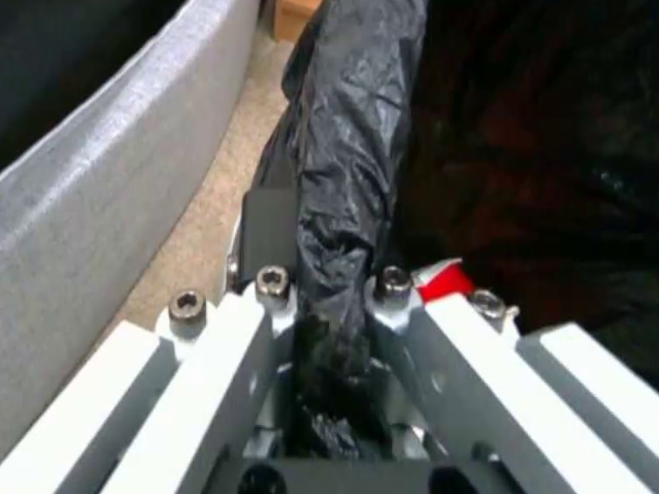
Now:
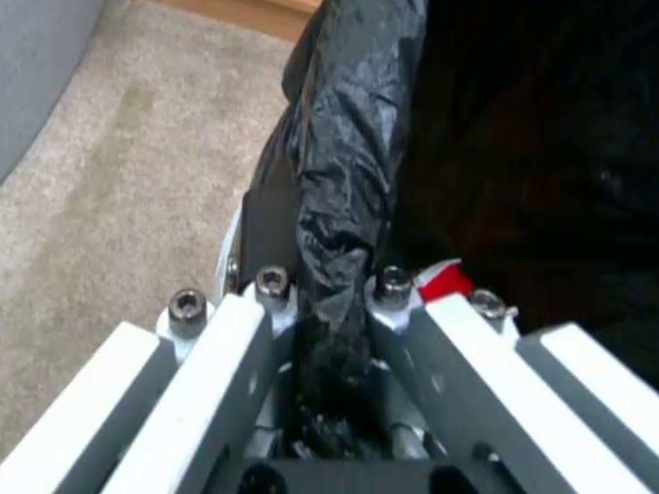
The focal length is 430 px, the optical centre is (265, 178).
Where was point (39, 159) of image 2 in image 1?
[213, 189]
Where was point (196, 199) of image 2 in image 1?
hidden
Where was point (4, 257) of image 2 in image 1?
[195, 275]
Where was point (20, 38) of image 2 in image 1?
[211, 85]
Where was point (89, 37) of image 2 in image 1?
[243, 78]
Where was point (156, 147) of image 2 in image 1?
hidden
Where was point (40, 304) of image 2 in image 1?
hidden
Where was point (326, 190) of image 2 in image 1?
moved
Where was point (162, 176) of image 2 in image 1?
hidden
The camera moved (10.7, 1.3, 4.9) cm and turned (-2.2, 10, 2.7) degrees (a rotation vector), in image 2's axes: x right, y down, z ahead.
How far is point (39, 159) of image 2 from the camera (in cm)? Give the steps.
Same point in image 1: (213, 189)
Lens distortion: small
Corrected for the turn = (213, 189) rotated by (2.2, -10, -2.7) degrees = (135, 177)
Shift in x = 135 - 39 = 96 px
Pixels from centre = 135 - 265 = -130 px
Depth = (focal length * move right - pixels from centre * move ahead) / shift = (430 * 10.7 - (-130) * 4.9) / 96 = (4601 - (-637)) / 96 = 5238 / 96 = 54.6 cm
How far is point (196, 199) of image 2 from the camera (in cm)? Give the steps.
Same point in image 1: hidden, so can't triangulate
Depth ≈ 54.2 cm
